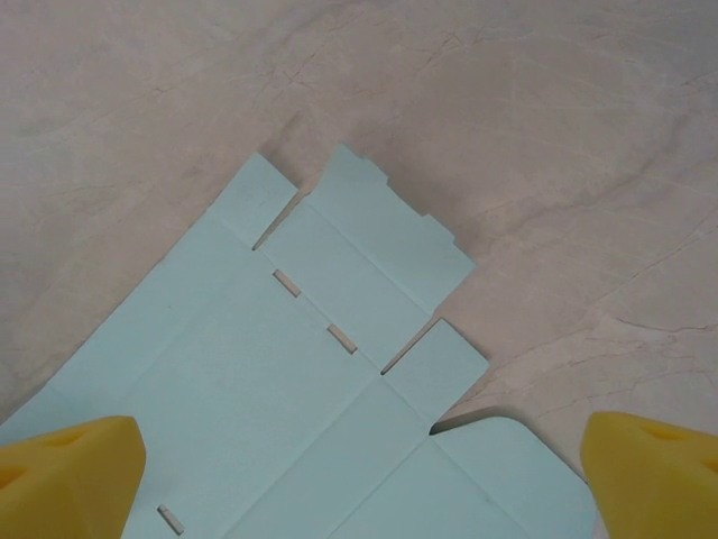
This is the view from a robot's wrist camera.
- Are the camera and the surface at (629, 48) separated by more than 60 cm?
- nope
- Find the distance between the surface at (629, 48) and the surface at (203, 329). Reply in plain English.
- Approximately 28.5 cm.
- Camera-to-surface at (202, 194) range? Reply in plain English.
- I'd say 26.9 cm.
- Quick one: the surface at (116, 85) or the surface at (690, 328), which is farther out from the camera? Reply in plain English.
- The surface at (116, 85).
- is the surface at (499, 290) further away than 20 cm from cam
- yep
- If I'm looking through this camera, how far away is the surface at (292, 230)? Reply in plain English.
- 25.7 cm, roughly.
